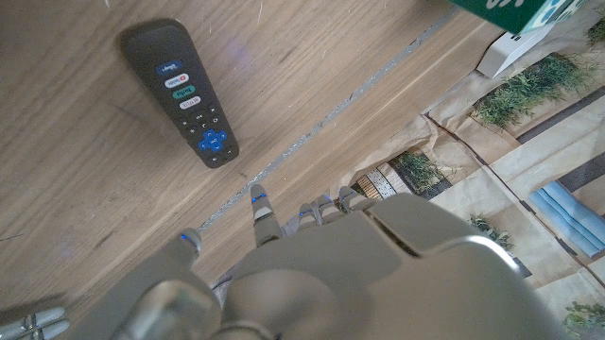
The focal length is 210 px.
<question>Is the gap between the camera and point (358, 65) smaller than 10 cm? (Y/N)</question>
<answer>N</answer>
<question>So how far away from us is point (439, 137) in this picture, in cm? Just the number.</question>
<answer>50.1</answer>
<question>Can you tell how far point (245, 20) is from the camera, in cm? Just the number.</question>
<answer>16.4</answer>
